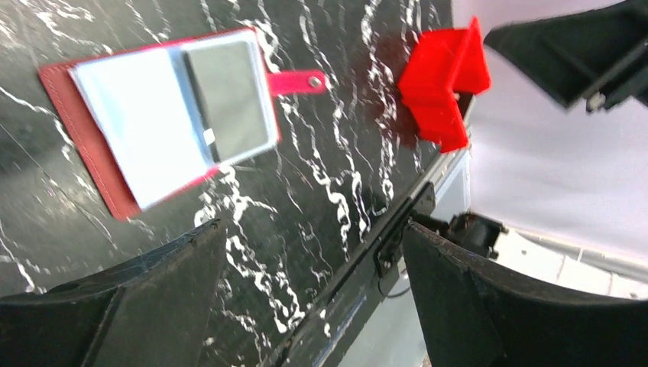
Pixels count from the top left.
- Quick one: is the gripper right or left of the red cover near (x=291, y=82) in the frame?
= right
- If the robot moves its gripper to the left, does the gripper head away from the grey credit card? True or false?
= False.
